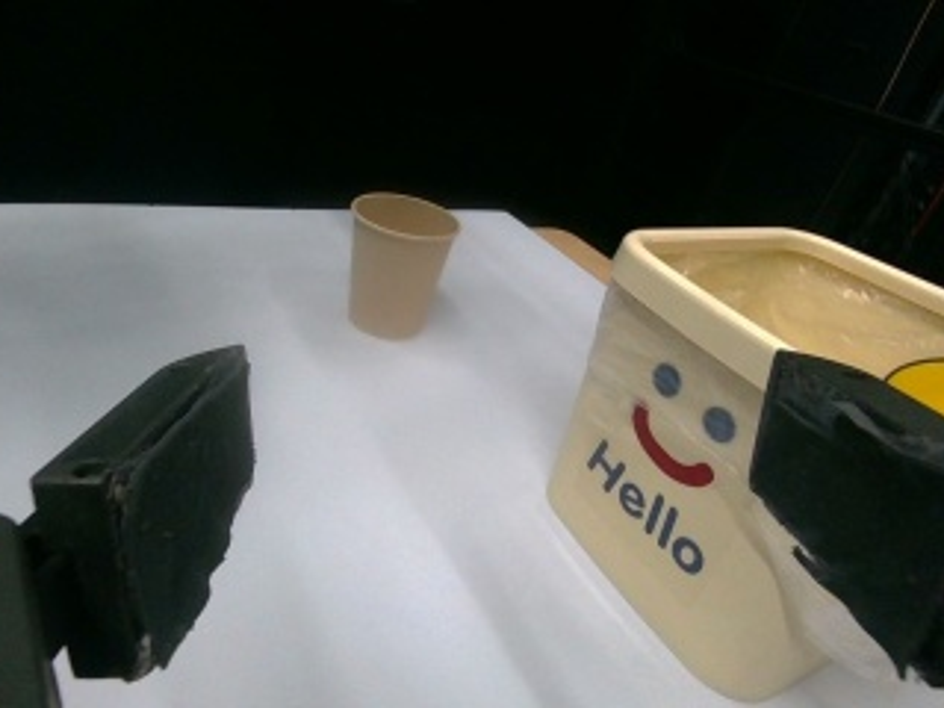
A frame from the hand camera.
### How long is the tan paper cup in reality in mm?
102 mm.

### Hey, how wide's the tan paper cup in mm?
58 mm.

### Camera distance of the tan paper cup in mm?
409 mm.

